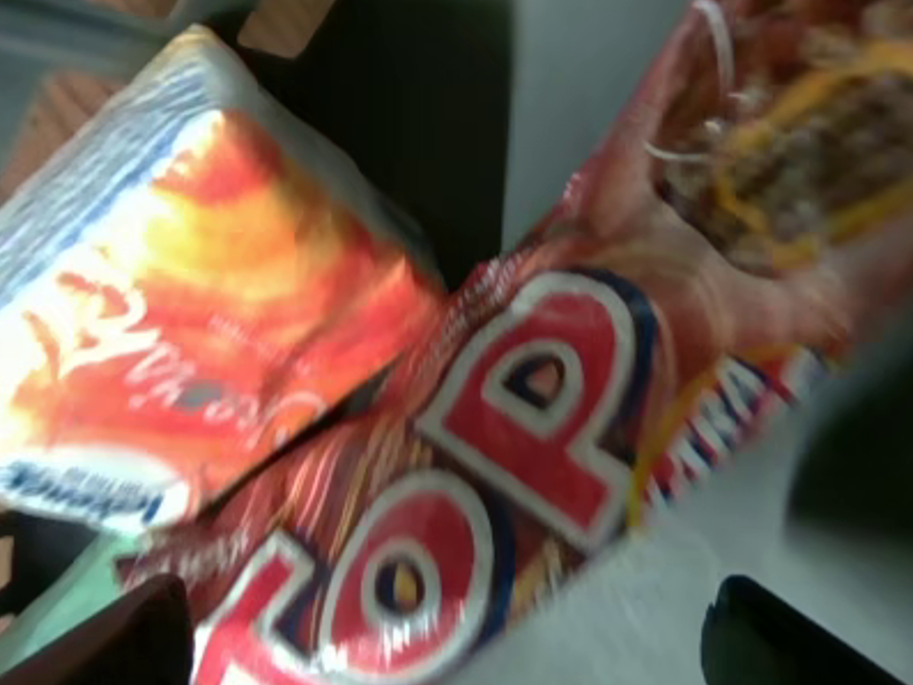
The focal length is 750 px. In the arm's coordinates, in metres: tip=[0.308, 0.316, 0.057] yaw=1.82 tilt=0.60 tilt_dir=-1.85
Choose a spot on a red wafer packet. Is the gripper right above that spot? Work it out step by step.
Red wafer packet: pixel (884, 67)
Going straight down, the gripper lands at: (441, 615)
Offset right in the image ~ 0.043 m
Offset up in the image ~ 0.065 m
Image right, in the arm's axes = (cos(yaw), sin(yaw)) = (cos(1.82), sin(1.82)) = (-0.247, 0.969)
Image up, in the arm's axes = (-sin(yaw), cos(yaw)) = (-0.969, -0.247)
Move = offset right * image right + offset up * image up = 0.043 * (-0.247, 0.969) + 0.065 * (-0.969, -0.247) = (-0.074, 0.026) m
New position = tip + move = (0.308, 0.316) + (-0.074, 0.026) = (0.234, 0.342) m
Distance to move = sqrt((-0.074)**2 + 0.026**2) = 0.078 m
Lined up (within 0.02 m)? 0.078 >= 0.02, so no
